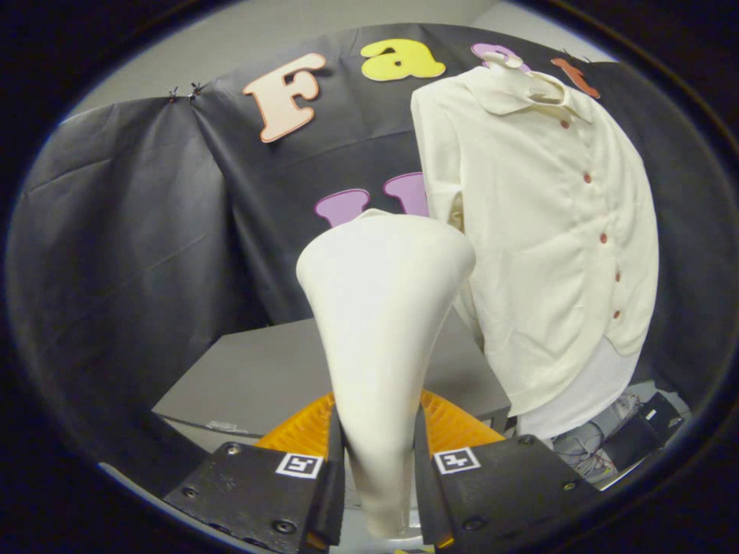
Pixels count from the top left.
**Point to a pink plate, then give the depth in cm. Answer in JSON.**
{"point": null, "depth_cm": null}

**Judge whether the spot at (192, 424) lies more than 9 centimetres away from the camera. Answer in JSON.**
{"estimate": true}

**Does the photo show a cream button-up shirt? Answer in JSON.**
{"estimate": true}

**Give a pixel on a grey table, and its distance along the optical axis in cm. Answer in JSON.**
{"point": [251, 377], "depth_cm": 31.8}

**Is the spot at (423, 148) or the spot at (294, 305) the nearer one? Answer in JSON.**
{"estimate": "spot at (423, 148)"}

